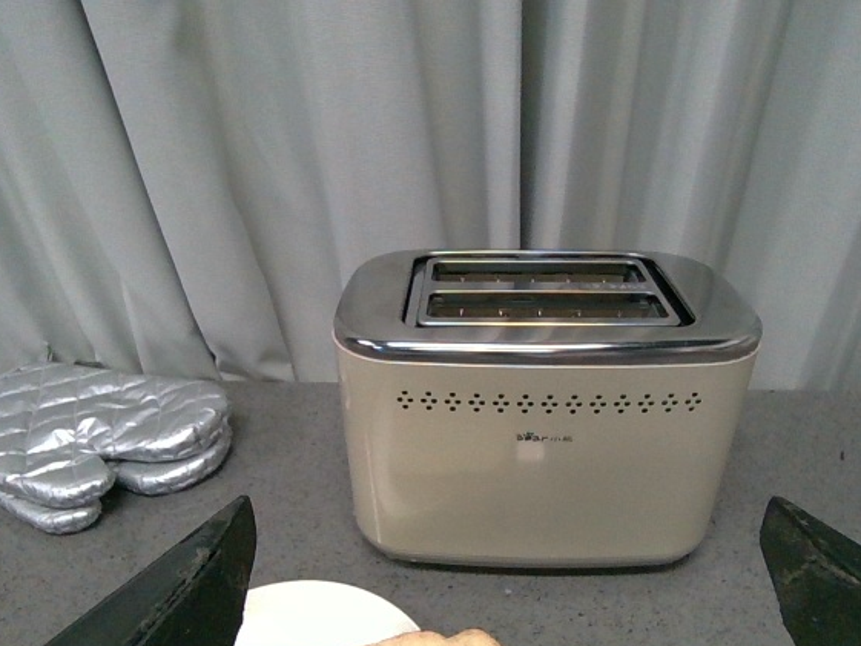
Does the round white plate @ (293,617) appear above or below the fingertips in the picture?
Below

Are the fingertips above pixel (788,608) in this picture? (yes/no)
Yes

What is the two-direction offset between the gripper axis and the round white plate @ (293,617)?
10.3cm to the left, 25.1cm down

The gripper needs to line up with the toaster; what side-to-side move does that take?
4.4cm to the right

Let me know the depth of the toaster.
Approximately 33.0cm

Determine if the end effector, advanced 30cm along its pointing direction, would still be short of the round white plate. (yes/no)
No

